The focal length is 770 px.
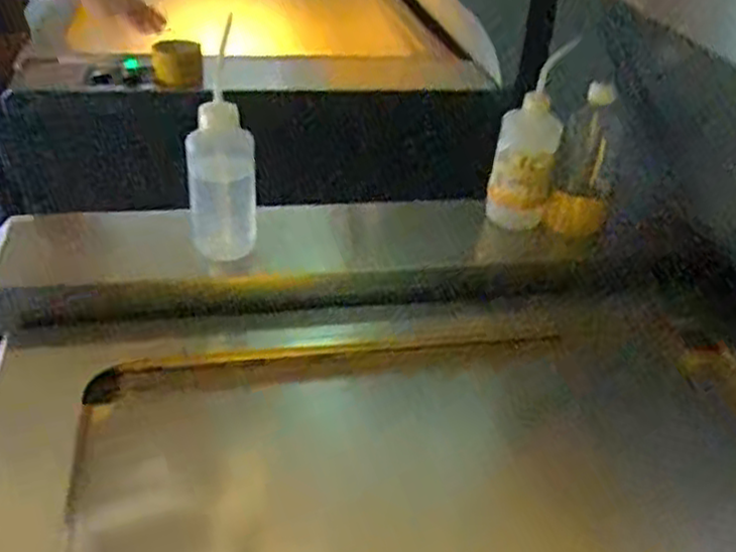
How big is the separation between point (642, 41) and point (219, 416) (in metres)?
0.657

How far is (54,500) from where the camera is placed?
885 millimetres

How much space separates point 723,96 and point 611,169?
0.147 metres

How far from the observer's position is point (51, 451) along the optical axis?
878 millimetres

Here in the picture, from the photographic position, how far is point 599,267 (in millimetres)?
946

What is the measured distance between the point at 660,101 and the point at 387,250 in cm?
41.3

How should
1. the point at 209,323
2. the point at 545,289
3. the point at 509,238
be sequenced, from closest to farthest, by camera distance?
the point at 209,323, the point at 545,289, the point at 509,238

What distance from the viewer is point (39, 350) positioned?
0.835m

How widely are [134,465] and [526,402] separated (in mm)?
460

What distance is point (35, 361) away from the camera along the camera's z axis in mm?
841

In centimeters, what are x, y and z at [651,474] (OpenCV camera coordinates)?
(32.6, 22.9, 88.9)

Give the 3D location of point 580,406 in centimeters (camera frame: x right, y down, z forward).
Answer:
(25.0, 15.4, 91.2)

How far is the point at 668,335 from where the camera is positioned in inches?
36.61

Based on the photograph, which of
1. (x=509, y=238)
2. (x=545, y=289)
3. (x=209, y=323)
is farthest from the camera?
(x=509, y=238)

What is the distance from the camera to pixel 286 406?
886 millimetres

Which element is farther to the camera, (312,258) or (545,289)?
(312,258)

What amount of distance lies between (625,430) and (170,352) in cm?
52.9

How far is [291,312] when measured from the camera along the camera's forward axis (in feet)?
2.929

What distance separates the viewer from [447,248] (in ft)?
3.878

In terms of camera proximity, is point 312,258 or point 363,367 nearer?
point 363,367

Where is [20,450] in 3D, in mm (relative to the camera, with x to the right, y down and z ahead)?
(-391, 197, 871)

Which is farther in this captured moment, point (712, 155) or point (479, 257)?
point (479, 257)

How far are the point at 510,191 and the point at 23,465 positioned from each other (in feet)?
2.229
